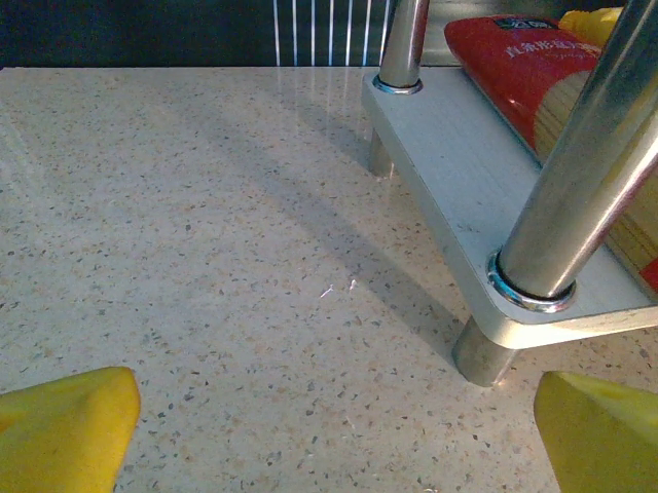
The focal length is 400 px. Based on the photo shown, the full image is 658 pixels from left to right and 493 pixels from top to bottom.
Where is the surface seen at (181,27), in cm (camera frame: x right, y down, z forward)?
(-14.6, -21.7, 39.2)

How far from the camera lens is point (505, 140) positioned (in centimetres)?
20.7

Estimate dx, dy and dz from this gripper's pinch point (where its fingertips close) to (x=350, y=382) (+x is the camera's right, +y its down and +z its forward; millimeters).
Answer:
(8, 28, 89)

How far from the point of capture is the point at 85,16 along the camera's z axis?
0.38 m

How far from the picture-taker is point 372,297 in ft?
0.71

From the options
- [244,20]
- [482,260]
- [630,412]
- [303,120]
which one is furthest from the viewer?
[244,20]

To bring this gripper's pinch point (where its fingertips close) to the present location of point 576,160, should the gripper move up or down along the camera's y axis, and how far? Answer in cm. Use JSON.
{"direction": "up", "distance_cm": 5.7}

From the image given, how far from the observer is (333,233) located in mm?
249

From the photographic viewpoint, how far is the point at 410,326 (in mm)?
204

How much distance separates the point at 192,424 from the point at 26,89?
14.73 inches

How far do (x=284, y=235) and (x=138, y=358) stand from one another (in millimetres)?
104

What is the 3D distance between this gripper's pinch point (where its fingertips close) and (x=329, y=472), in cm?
8.3

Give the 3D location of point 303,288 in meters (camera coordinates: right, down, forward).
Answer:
(-0.014, 0.023, 0.218)

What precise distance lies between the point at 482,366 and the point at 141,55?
1.413 ft

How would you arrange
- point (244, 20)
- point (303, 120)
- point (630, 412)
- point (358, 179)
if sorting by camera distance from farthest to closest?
point (244, 20) > point (303, 120) > point (358, 179) > point (630, 412)

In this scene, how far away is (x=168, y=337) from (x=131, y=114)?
0.23 meters

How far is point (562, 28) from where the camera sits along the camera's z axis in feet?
0.84

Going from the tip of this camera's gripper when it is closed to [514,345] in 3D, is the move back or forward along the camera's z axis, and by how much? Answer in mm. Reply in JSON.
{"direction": "forward", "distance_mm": 44}

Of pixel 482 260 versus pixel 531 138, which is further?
pixel 531 138

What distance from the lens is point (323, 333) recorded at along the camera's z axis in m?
0.20

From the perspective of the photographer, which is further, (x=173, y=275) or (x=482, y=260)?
(x=173, y=275)

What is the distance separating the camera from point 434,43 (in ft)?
1.38

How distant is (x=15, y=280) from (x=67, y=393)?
0.600ft

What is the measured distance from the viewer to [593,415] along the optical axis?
7.3cm

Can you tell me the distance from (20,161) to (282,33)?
262 millimetres

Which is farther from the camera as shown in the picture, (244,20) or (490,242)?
(244,20)

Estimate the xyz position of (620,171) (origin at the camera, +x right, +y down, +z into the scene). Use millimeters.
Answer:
(75, -19, 101)
